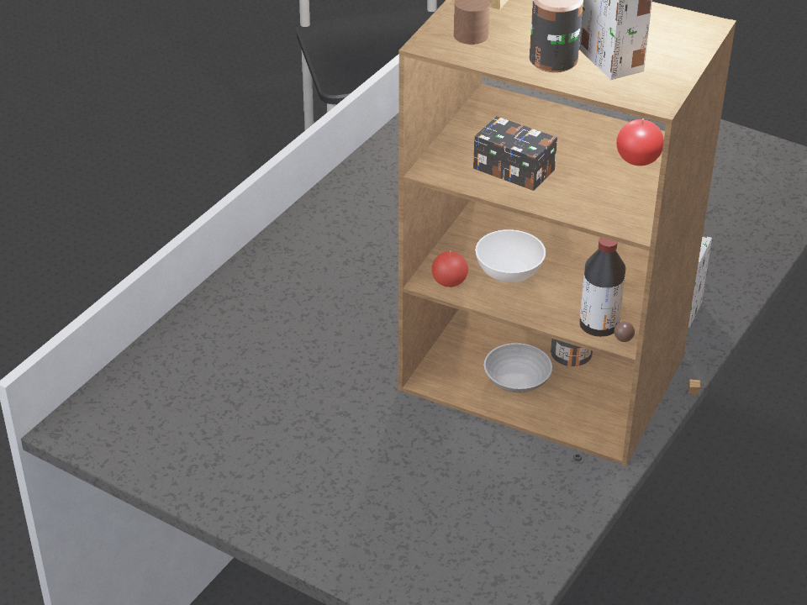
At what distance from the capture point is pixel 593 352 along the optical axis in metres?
2.969

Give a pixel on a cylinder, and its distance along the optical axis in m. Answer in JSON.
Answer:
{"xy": [472, 21], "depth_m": 2.434}

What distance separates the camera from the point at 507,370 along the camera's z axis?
9.594ft

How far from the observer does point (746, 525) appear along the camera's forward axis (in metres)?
3.759

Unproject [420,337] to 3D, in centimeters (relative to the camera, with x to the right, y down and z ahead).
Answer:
(3.1, 6.4, 290.4)

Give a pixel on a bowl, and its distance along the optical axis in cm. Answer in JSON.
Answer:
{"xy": [510, 255], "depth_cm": 280.0}

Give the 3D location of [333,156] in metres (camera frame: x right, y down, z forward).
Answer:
(-0.150, -0.313, 3.417)

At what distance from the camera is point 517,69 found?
2.404 metres

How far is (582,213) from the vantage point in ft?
8.262

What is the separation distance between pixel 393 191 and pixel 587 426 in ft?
2.616

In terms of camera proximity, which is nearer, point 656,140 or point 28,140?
point 656,140

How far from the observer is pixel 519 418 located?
111.48 inches

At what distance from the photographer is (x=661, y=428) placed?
9.270ft

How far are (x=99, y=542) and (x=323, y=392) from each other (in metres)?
0.606

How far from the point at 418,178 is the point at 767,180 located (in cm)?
111.6

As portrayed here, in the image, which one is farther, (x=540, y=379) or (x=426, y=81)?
(x=540, y=379)

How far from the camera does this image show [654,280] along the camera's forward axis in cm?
251.4

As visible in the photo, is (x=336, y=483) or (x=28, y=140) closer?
(x=336, y=483)

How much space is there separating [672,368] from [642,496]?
100.2cm
